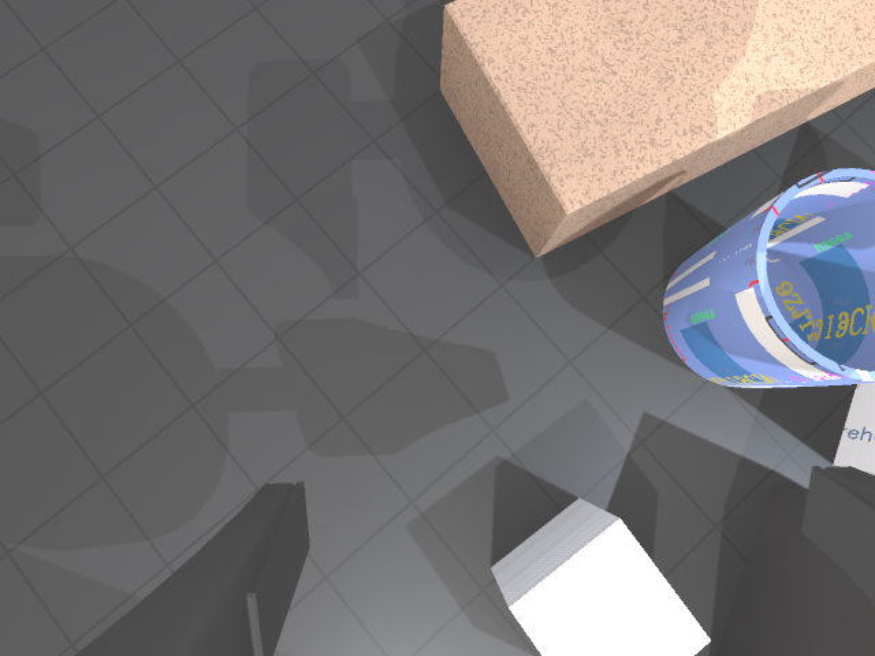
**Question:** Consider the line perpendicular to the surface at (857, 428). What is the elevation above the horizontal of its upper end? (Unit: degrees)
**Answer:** about 20°

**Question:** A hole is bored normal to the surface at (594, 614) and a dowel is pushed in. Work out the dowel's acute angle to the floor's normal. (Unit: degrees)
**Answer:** about 0°

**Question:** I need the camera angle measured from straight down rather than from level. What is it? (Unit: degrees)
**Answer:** about 10°

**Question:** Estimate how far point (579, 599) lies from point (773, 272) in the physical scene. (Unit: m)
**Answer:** about 0.121 metres

